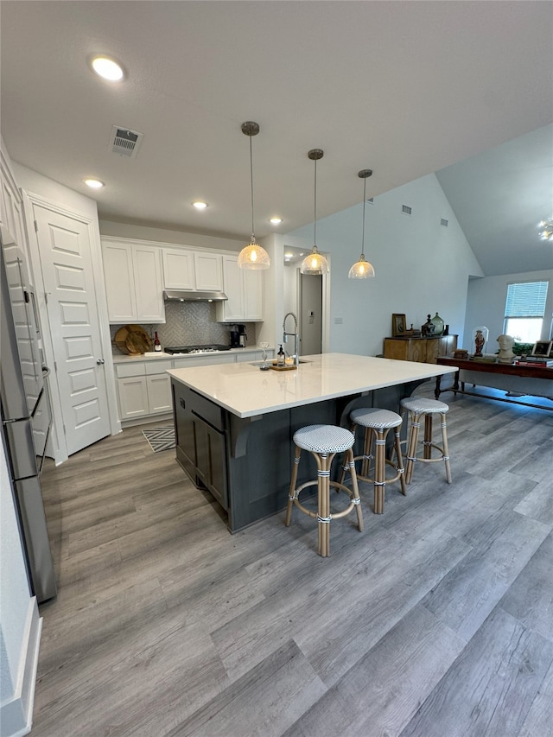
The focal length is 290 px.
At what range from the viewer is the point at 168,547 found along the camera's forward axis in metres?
1.75

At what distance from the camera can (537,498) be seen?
85.8 inches

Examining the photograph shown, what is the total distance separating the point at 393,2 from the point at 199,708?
9.26ft

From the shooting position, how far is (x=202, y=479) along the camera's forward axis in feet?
7.32

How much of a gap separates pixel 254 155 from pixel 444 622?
3.16 meters

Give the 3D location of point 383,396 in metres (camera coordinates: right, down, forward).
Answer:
(0.92, 0.24, 2.52)

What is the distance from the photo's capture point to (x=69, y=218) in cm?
286

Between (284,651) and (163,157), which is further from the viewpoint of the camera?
(163,157)

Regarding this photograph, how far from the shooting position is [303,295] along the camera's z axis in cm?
645

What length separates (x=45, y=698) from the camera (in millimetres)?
1053

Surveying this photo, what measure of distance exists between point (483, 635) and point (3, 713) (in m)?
1.77

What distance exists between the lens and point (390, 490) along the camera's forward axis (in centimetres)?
233

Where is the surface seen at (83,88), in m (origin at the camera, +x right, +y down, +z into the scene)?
(-1.09, -1.58, 1.64)

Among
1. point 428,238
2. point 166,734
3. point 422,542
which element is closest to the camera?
point 166,734

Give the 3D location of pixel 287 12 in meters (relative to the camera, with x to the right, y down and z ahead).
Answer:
(0.05, -1.52, 1.24)

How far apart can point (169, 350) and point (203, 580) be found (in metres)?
3.14

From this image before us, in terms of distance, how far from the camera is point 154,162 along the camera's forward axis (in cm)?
241

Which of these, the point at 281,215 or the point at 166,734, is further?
the point at 281,215

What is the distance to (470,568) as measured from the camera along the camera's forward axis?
1.58 metres

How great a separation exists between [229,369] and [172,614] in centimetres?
163

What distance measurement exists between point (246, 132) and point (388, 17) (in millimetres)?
1031

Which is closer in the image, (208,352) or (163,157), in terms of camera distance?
(163,157)

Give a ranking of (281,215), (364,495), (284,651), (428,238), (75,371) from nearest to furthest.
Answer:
1. (284,651)
2. (364,495)
3. (75,371)
4. (281,215)
5. (428,238)
